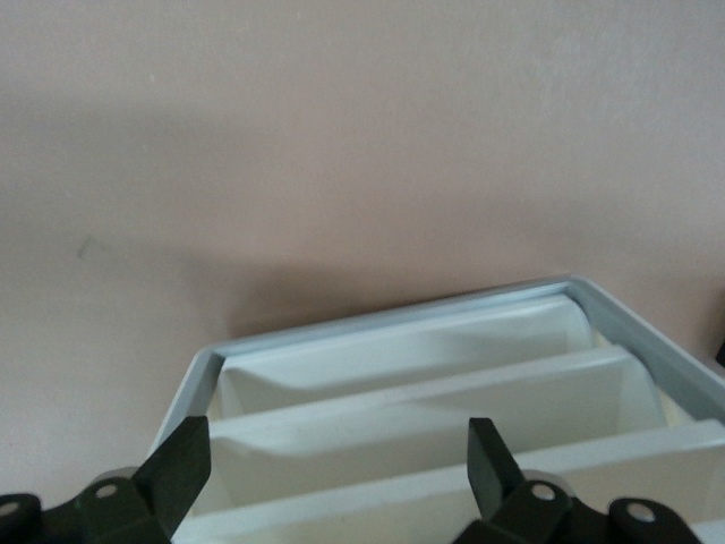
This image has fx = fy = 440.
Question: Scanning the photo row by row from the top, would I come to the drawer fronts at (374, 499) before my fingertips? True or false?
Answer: false

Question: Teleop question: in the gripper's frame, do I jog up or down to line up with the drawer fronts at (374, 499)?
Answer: down

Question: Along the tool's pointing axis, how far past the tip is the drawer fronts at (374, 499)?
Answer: 2.0 centimeters

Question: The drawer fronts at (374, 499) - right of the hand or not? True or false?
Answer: true

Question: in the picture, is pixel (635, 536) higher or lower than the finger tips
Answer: lower

